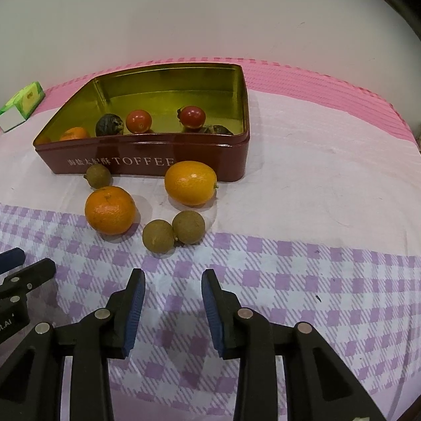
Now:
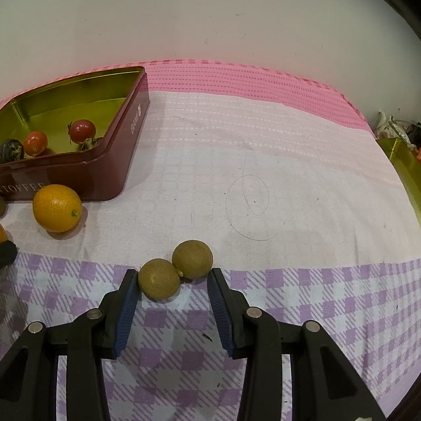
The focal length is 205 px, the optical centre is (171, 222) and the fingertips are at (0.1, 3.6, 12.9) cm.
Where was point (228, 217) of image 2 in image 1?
[325, 206]
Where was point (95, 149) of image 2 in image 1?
[238, 135]
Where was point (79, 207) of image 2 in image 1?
[215, 183]
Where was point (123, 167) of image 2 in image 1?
[245, 154]
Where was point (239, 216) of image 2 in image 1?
[331, 205]
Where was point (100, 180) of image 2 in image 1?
[228, 163]
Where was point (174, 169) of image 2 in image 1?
[280, 162]
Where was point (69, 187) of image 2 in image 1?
[206, 164]
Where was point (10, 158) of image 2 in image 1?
[113, 132]
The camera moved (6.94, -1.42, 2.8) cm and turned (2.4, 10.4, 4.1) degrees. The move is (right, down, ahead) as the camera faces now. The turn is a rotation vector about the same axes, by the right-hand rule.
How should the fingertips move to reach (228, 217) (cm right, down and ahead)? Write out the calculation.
Match in image 1: (325, 206)
Lens distortion: too large to triangulate
Depth by eye ≈ 14.6 cm
Right of the camera ≈ 4.2 cm
Down from the camera ≈ -0.3 cm
Offset = (right, down, depth) - fingertips = (4.2, -0.3, 14.6) - (0.1, 3.6, 12.9) = (4.1, -3.9, 1.7) cm
Between the fingers? no
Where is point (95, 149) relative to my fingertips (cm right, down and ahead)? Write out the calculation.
Match in image 1: (238, 135)
Lens distortion: too large to triangulate
Depth by eye ≈ 11.8 cm
Right of the camera ≈ -4.8 cm
Down from the camera ≈ -4.6 cm
Offset = (right, down, depth) - fingertips = (-4.8, -4.6, 11.8) - (0.1, 3.6, 12.9) = (-4.9, -8.2, -1.1) cm
Between the fingers? no
